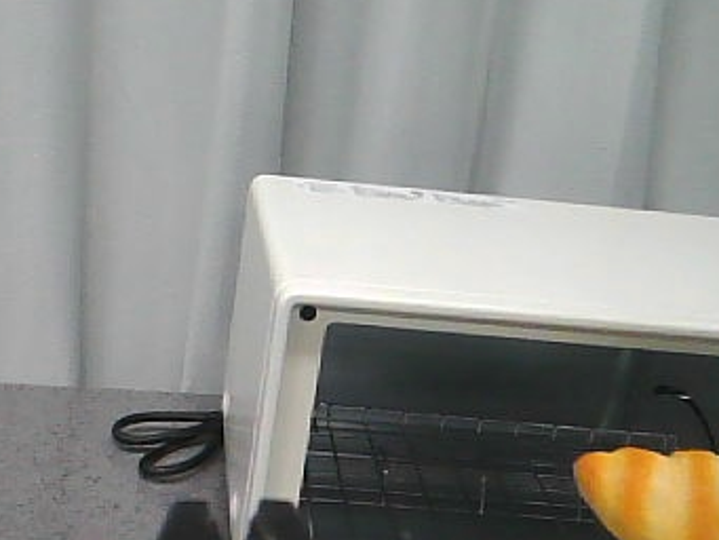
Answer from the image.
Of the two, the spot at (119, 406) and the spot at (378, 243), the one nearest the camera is the spot at (378, 243).
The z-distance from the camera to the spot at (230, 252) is 0.75 m.
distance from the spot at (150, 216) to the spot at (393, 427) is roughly 0.23 m
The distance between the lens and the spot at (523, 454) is 0.73 m.
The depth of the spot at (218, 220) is 0.74 m.
